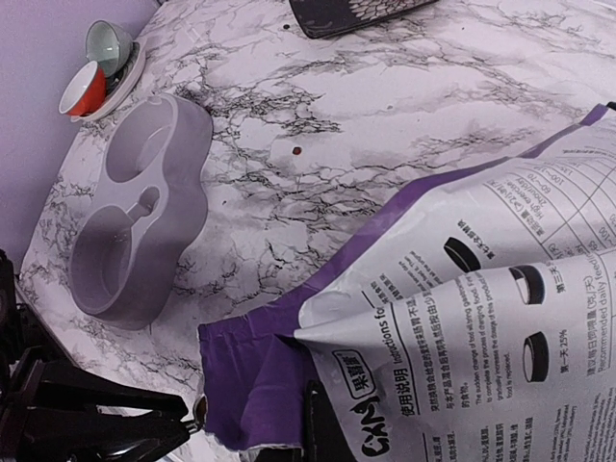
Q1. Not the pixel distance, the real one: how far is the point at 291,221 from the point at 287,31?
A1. 28.6 cm

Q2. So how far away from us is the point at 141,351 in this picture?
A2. 33.3 cm

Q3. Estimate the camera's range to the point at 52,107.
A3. 51.8 cm

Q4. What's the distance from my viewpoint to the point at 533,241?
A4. 10.0 cm

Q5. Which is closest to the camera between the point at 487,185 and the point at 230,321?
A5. the point at 487,185

